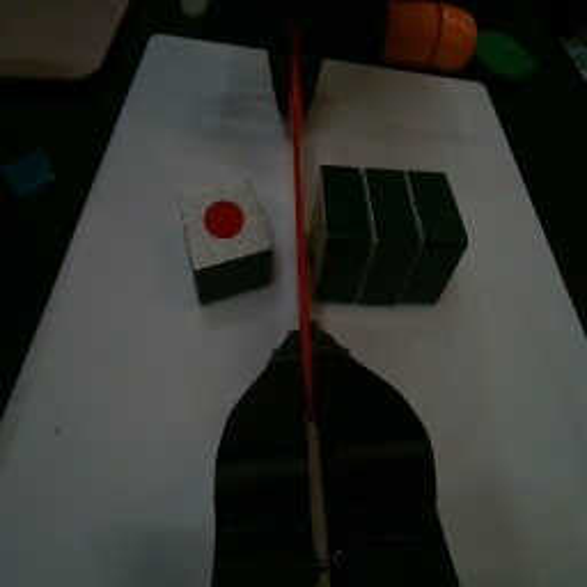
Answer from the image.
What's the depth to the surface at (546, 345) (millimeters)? 170mm
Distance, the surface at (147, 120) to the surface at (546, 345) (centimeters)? 23.3cm
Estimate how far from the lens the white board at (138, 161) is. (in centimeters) 19.4cm
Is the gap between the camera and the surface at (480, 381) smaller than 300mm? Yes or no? Yes
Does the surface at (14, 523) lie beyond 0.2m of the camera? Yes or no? No
